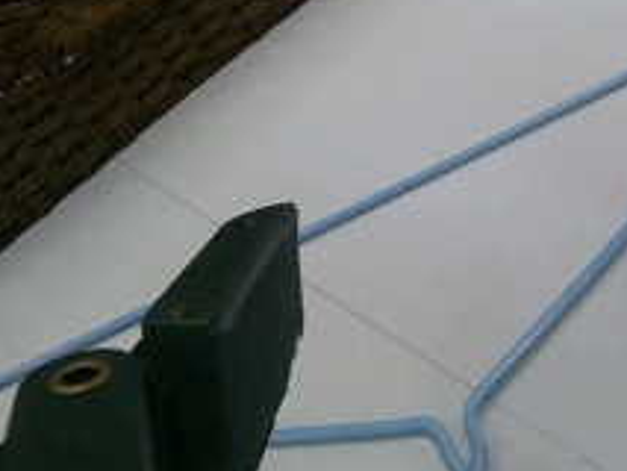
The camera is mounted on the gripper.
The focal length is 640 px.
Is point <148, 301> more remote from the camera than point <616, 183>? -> Yes.
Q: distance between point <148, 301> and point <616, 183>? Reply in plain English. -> A string stretched from point <148, 301> to point <616, 183> would measure 7.4 inches.
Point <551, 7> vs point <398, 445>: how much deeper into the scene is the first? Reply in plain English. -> Along the optical axis, point <551, 7> is offset behind point <398, 445> by 4.1 inches.
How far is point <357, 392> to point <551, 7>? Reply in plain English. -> The Euclidean distance from point <357, 392> to point <551, 7> measures 8.2 inches.
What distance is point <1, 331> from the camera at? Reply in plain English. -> Point <1, 331> lies at roughly 12.0 inches from the camera.
